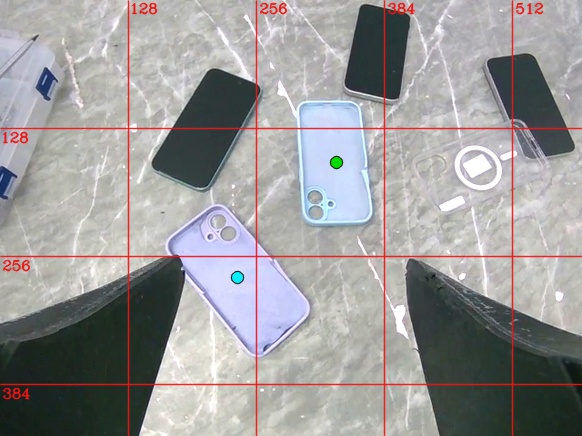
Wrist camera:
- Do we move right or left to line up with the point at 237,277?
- Left
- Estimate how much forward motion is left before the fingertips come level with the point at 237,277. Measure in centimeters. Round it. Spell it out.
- Twelve centimetres
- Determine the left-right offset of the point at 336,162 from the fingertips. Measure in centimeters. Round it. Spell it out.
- Right: four centimetres
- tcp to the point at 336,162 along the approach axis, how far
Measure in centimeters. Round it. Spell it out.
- Twenty-five centimetres
